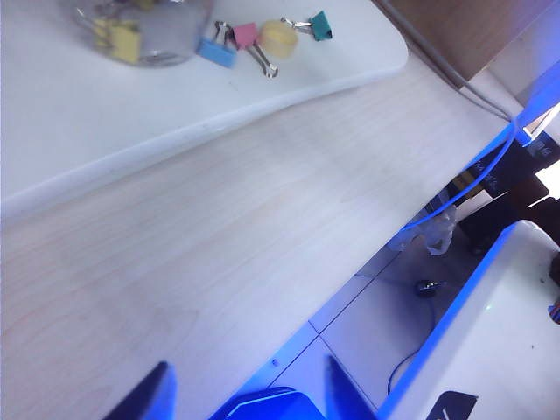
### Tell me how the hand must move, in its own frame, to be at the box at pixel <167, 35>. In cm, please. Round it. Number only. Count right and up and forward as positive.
-8, 5, 26

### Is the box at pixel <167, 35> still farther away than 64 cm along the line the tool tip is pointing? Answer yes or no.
No.

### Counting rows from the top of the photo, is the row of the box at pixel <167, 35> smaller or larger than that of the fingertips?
Smaller.

